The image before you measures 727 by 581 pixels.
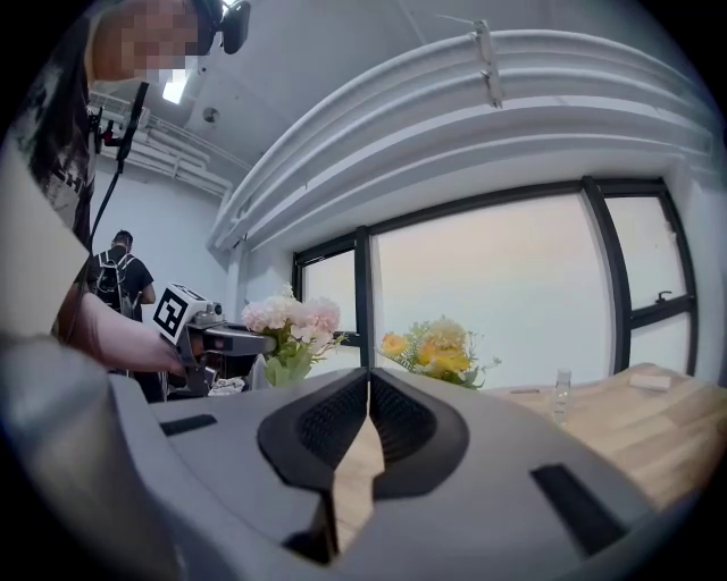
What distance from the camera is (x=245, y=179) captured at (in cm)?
90.8

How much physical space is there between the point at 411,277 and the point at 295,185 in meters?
1.011

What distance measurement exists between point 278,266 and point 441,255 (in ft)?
4.751

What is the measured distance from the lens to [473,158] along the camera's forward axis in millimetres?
649

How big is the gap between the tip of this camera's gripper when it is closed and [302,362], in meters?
0.176

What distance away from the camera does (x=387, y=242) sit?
1263 millimetres

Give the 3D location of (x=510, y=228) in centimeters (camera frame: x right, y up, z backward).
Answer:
(85.7, 35.9, -81.0)

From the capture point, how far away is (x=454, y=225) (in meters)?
0.997

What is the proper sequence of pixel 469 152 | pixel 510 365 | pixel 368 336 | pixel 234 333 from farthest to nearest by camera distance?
pixel 368 336 → pixel 510 365 → pixel 469 152 → pixel 234 333

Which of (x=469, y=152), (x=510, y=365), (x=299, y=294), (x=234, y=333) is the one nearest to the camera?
(x=234, y=333)

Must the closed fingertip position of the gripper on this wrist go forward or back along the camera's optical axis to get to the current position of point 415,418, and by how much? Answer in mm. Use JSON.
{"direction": "back", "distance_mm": 41}

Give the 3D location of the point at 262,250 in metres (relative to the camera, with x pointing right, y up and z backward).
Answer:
(-1.131, 0.425, -1.690)

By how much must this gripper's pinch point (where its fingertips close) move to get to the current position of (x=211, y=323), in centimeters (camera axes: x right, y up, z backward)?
(-23.3, -0.2, -10.4)

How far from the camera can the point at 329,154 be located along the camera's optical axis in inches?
31.59

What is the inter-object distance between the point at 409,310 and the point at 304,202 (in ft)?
3.769

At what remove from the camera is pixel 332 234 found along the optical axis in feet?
4.619

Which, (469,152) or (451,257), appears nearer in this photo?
(469,152)

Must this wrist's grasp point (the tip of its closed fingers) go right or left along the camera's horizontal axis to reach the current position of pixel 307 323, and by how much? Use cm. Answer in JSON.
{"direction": "left", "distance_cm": 8.0}

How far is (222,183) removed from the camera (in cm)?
148.6

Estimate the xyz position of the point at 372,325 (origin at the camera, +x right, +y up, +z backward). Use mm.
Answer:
(42, -266, -1240)

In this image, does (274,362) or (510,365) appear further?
(510,365)

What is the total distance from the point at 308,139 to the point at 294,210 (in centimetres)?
71.8

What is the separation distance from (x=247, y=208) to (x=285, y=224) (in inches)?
16.09

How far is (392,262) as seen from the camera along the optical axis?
1.235 m

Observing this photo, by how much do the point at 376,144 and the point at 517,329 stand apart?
1294 mm

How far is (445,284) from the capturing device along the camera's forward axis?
101.8cm

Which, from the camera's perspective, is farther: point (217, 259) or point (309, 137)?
point (217, 259)
